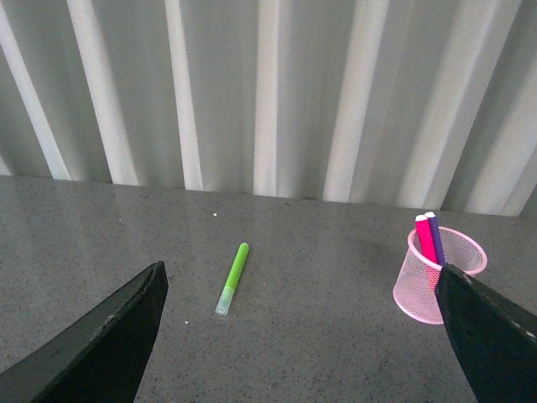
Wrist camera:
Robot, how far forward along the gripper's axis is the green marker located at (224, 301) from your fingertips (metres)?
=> Roughly 0.239 metres.
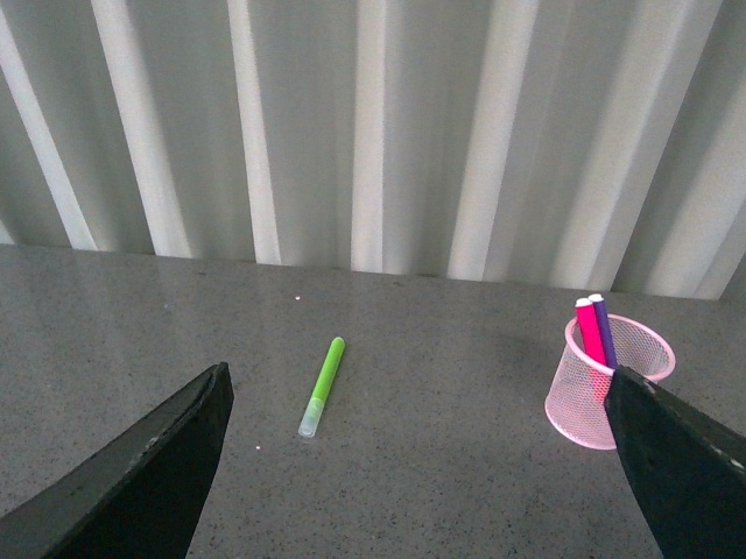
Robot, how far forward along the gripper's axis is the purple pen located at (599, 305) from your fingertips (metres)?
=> Roughly 0.276 metres.
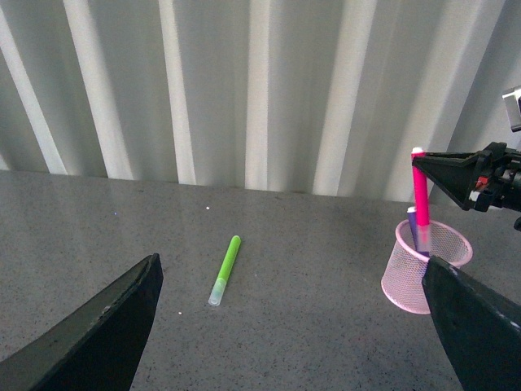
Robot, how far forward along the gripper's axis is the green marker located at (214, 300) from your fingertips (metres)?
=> Roughly 0.227 metres.
